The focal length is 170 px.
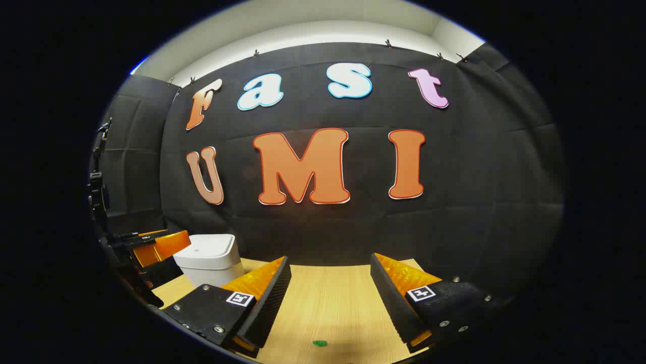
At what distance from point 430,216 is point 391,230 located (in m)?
0.209

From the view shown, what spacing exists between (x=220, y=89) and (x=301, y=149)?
624mm

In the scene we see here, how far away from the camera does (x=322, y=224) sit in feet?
2.159

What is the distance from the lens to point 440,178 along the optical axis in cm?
61.4

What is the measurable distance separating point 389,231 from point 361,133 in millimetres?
486

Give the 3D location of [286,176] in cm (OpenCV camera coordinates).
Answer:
(-14.7, -4.2, 62.1)

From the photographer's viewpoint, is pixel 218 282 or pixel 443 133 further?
pixel 443 133

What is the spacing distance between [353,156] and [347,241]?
406mm

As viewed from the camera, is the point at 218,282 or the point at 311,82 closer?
the point at 218,282

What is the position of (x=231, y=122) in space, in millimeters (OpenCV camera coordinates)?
(-433, -336, 619)

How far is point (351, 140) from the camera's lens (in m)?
0.596

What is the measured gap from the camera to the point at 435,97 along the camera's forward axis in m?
0.561

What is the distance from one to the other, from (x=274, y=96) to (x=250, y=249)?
82.4 cm

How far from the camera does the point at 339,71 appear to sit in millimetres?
565

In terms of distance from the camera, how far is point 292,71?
574 mm

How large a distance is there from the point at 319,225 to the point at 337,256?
19.9cm

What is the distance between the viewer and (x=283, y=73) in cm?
57.7

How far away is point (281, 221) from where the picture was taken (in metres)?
0.664

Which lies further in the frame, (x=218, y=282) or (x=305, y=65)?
(x=305, y=65)

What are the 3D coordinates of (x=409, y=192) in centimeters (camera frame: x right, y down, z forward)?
(35.7, 2.9, 62.2)

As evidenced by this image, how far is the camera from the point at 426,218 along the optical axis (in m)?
0.644
